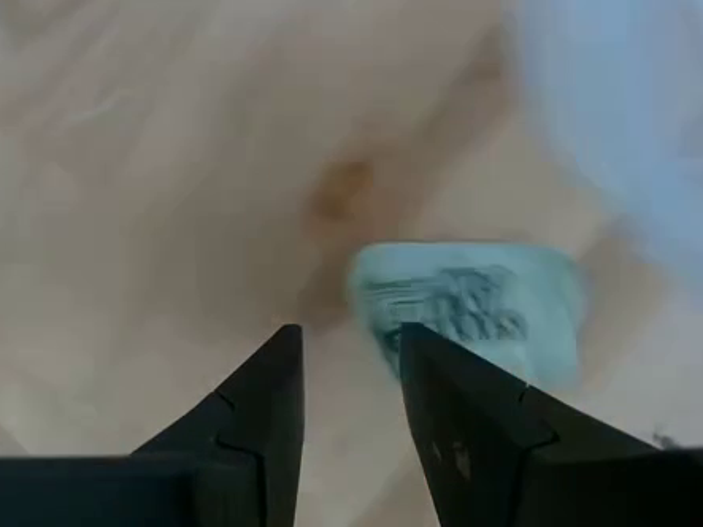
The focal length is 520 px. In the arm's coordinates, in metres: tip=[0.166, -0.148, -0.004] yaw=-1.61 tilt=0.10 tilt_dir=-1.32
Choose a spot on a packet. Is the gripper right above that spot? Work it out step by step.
Packet: at (468, 303)
Spot straight below the gripper: (344, 328)
Offset right in the picture ≈ 0.024 m
Offset up in the picture ≈ 0.009 m
Picture right, in the arm's axes = (cos(yaw), sin(yaw)) = (cos(-1.61), sin(-1.61)) = (-0.039, -0.999)
Picture up, in the arm's axes = (-sin(yaw), cos(yaw)) = (0.999, -0.039)
Move = offset right × picture right + offset up × picture up = 0.024 × (-0.039, -0.999) + 0.009 × (0.999, -0.039) = (0.008, -0.024) m
Goal = tip + move = (0.166, -0.148) + (0.008, -0.024) = (0.174, -0.172) m
Length of the move = √(0.008² + (-0.024)²) = 0.025 m
Lined up (within 0.02 m)? 0.025 ≥ 0.02, so no
